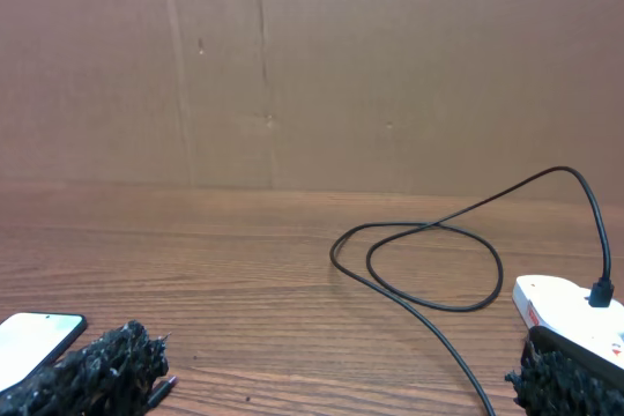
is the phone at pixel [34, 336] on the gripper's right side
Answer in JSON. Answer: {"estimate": false}
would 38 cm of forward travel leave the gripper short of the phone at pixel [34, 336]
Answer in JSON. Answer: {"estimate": false}
